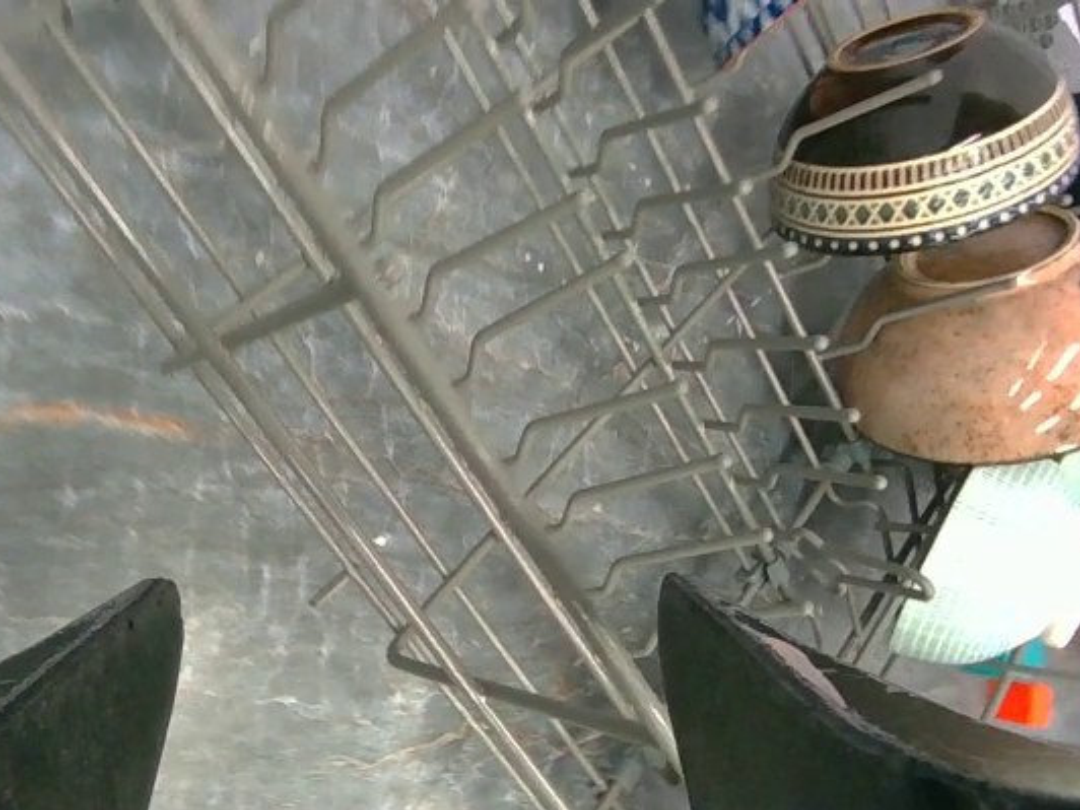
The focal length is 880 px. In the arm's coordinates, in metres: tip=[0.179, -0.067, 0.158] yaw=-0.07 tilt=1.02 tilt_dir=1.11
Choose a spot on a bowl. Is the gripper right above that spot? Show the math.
Bowl: at (942, 163)
Where the gripper would land: (169, 562)
Offset right in the picture: about 0.233 m
Offset up in the picture: about 0.135 m
Picture right, in the arm's axes = (cos(yaw), sin(yaw)) = (cos(-0.07), sin(-0.07)) = (0.998, -0.070)
Picture up, in the arm's axes = (-sin(yaw), cos(yaw)) = (0.070, 0.998)
Move = offset right * picture right + offset up * picture up = 0.233 * (0.998, -0.070) + 0.135 * (0.070, 0.998) = (0.242, 0.118) m
Goal = tip + move = (0.179, -0.067) + (0.242, 0.118) = (0.421, 0.051) m
Distance to move = sqrt(0.242^2 + 0.118^2) = 0.269 m
Lined up (within 0.02 m)? 0.269 >= 0.02, so no
